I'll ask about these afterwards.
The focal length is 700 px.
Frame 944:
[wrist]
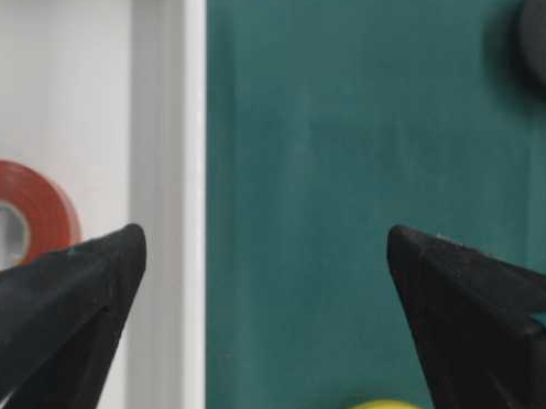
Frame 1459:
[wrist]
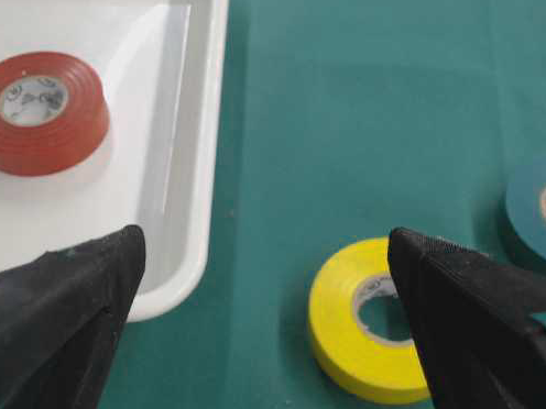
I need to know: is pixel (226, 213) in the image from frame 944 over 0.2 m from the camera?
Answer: Yes.
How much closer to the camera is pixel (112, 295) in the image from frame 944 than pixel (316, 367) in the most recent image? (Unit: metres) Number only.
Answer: 0.174
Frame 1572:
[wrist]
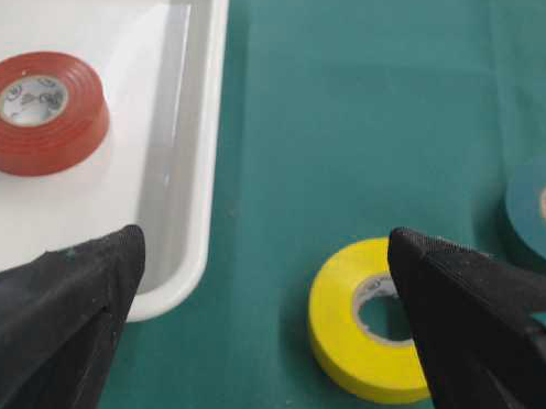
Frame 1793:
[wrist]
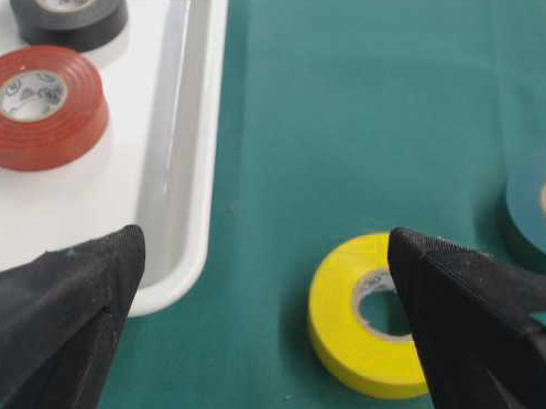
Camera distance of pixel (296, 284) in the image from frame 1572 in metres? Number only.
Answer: 0.339
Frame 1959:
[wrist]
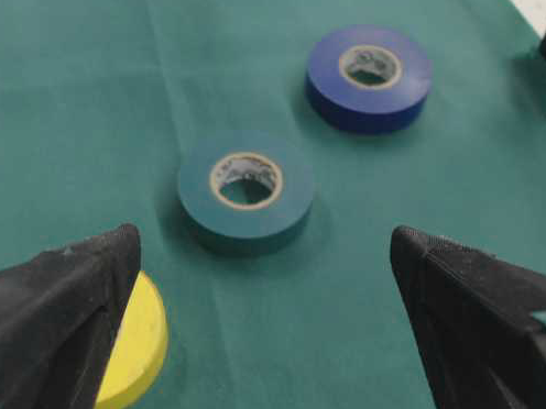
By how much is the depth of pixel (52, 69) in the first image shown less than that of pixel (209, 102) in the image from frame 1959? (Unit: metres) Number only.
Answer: 0.069
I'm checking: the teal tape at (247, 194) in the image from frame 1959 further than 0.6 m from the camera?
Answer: No.
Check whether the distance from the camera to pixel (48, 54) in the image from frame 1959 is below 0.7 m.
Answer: Yes.
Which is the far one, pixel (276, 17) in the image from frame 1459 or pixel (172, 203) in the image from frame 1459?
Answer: pixel (276, 17) in the image from frame 1459
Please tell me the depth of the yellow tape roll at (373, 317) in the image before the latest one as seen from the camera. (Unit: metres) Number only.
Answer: 0.326
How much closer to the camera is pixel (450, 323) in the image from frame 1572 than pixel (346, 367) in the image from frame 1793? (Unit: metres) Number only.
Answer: 0.165
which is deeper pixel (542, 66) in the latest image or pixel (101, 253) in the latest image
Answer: pixel (542, 66) in the latest image
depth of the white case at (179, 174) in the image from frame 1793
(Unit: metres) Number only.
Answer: 0.359
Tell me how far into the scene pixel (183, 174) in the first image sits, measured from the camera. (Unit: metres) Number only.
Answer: 0.309
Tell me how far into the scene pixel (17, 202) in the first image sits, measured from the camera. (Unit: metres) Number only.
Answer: 0.321
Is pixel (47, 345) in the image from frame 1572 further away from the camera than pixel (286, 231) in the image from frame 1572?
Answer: No.
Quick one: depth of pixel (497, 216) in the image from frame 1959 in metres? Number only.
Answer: 0.383
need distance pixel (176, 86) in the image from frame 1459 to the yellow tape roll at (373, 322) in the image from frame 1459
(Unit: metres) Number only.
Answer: 0.180
